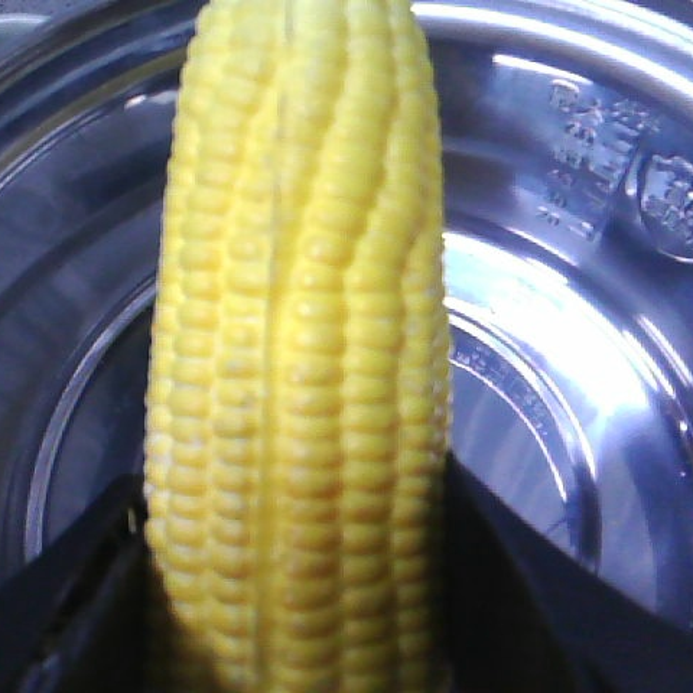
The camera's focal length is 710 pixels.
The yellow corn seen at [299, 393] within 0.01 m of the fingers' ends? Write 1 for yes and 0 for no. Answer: 0
